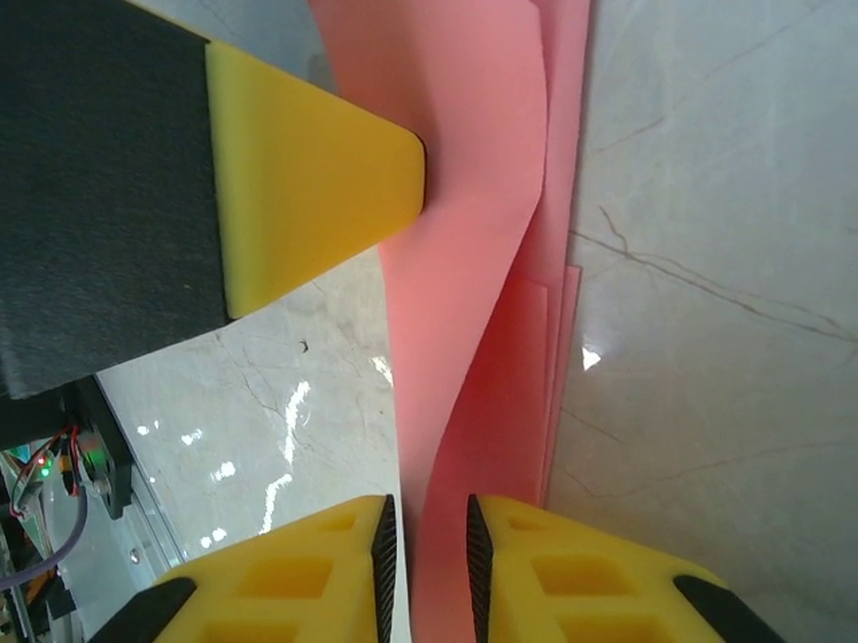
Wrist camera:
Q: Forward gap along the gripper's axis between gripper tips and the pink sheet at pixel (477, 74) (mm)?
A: 22
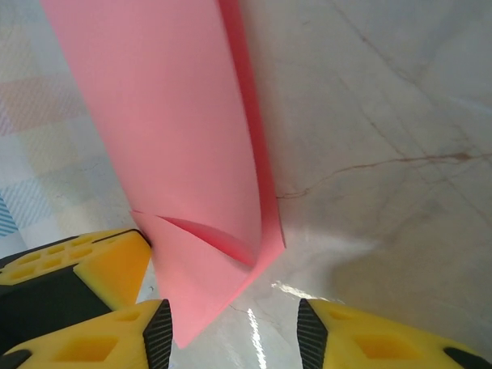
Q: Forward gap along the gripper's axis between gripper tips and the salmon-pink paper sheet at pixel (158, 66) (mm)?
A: 43
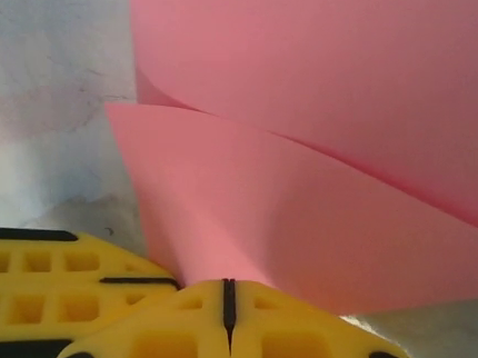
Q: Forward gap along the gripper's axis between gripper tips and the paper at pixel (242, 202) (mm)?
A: 18
